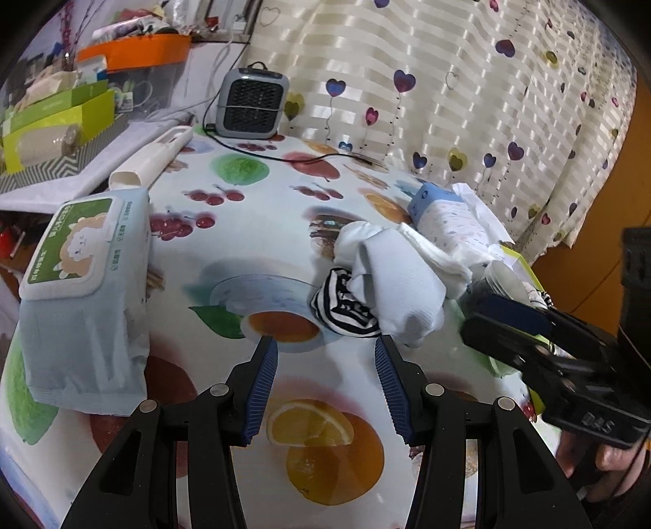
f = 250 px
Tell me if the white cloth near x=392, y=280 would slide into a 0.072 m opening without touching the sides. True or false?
true

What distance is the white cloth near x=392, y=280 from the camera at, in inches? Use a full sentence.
The estimated depth of the white cloth near x=392, y=280 from the camera is 6.2 in.

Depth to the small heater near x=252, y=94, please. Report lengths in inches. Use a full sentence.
The small heater near x=252, y=94 appears at a camera distance of 12.8 in.

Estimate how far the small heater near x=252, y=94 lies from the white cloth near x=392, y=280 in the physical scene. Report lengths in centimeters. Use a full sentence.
As the crow flies, the white cloth near x=392, y=280 to the small heater near x=252, y=94 is 38.7 cm.

